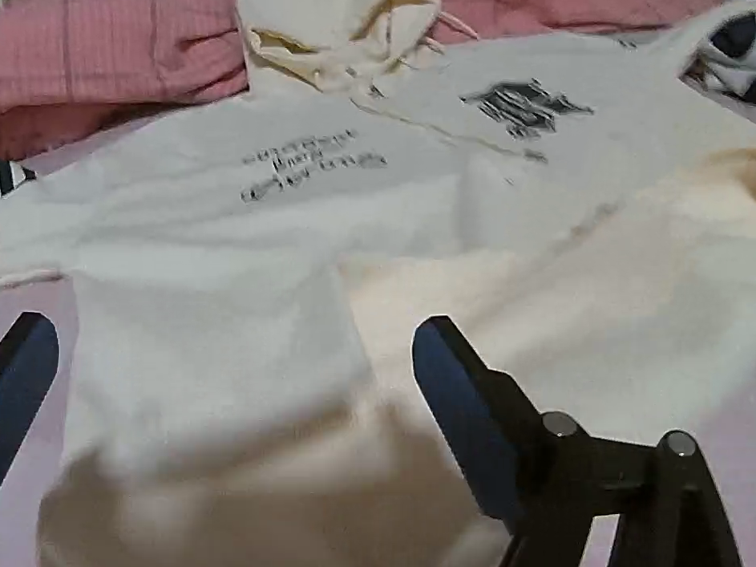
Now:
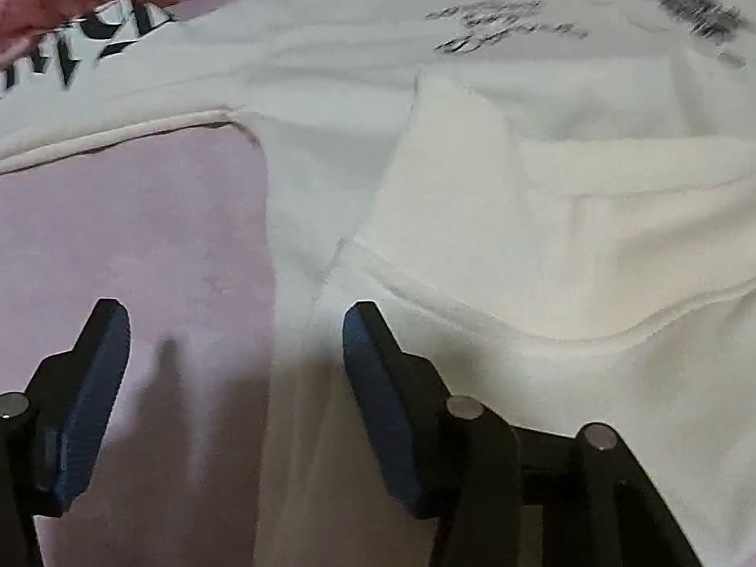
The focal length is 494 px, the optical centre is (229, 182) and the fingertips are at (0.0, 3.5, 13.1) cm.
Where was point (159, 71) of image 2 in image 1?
[14, 230]
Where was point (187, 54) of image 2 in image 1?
[37, 214]
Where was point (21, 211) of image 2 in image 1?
out of view
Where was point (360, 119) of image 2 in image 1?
[163, 274]
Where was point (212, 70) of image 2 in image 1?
[55, 230]
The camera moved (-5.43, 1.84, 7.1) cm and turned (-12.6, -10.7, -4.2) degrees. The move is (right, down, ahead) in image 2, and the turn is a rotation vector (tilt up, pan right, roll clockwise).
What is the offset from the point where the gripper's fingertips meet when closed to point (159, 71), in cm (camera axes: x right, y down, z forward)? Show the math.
In image 1: (14, 230)
Lens distortion: too large to triangulate
Depth ≈ 32.7 cm
Right of the camera ≈ -4.8 cm
Down from the camera ≈ -7.5 cm
From the fingertips = (right, down, depth) − fingertips = (-4.8, -7.5, 32.7) − (0.0, 3.5, 13.1) = (-4.8, -11.0, 19.6) cm
Between the fingers? no
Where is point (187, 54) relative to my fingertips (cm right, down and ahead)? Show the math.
In image 1: (37, 214)
Lens distortion: too large to triangulate
Depth ≈ 33.2 cm
Right of the camera ≈ -2.9 cm
Down from the camera ≈ -8.9 cm
From the fingertips = (right, down, depth) − fingertips = (-2.9, -8.9, 33.2) − (0.0, 3.5, 13.1) = (-2.9, -12.4, 20.1) cm
Between the fingers? no
